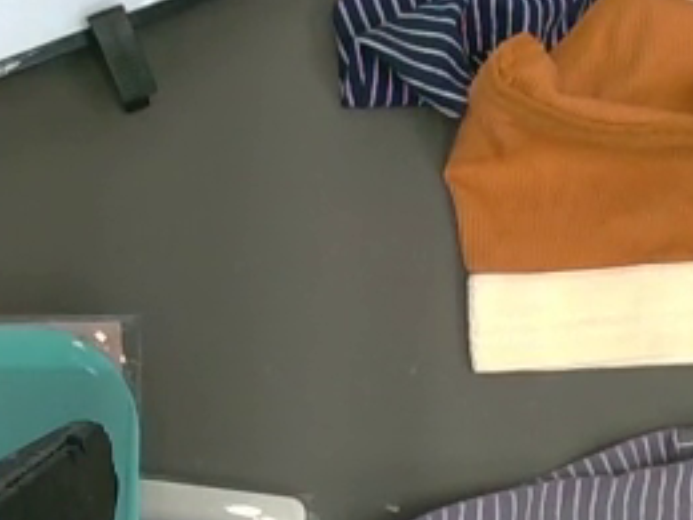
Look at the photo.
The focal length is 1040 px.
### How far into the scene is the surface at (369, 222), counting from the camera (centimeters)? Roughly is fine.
About 39 cm from the camera.

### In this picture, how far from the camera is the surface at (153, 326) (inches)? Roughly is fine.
14 in, roughly.

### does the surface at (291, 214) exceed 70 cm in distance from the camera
No

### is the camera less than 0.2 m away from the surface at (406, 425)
No

